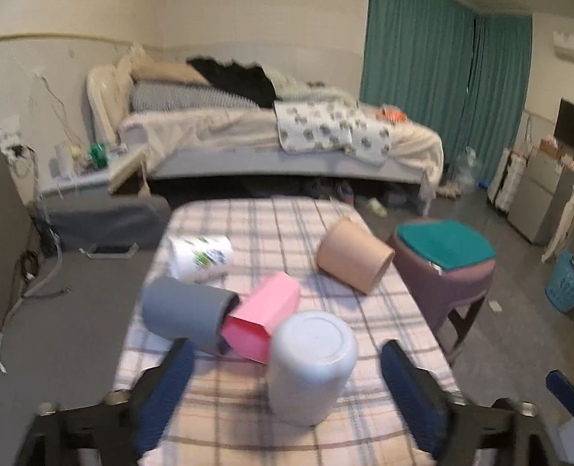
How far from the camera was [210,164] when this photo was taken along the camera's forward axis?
4.683 ft

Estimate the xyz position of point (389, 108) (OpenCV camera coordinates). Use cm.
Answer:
(74.6, -94.0, 177.9)

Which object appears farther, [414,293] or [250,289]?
[414,293]

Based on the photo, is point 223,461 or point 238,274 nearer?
point 223,461

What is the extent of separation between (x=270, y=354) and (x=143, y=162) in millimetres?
1402

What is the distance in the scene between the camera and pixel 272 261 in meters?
0.428

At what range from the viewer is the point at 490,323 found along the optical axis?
963 millimetres

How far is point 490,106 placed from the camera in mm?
2483

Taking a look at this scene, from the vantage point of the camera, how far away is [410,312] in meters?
0.347

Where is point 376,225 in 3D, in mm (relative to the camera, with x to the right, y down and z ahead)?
(547, -55, 1623)

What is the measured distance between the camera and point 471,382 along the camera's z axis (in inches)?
28.17

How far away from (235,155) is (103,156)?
71.2 centimetres

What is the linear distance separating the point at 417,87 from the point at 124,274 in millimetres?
3471

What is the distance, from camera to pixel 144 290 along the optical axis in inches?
10.44

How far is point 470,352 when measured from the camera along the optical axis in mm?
835

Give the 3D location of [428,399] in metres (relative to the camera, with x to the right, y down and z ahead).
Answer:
(0.045, 0.050, 0.066)

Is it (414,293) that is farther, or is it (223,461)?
(414,293)

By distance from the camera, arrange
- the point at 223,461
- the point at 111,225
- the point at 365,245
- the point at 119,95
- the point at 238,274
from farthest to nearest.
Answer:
the point at 119,95 → the point at 111,225 → the point at 238,274 → the point at 365,245 → the point at 223,461

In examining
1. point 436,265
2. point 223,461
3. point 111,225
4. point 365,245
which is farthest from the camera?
point 111,225

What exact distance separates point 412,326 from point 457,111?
12.405 ft

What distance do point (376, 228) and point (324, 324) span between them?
4.868 ft

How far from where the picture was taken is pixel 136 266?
68.7 centimetres

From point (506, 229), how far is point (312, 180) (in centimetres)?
182.1
